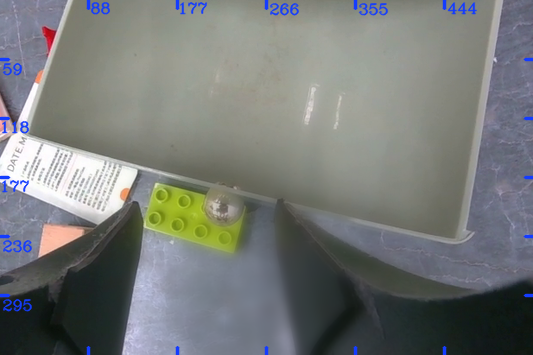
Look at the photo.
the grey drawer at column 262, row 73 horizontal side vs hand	Right
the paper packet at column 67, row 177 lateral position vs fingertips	4.2in to the left
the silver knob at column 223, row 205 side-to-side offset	0.3in to the right
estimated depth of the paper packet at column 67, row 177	11.0in
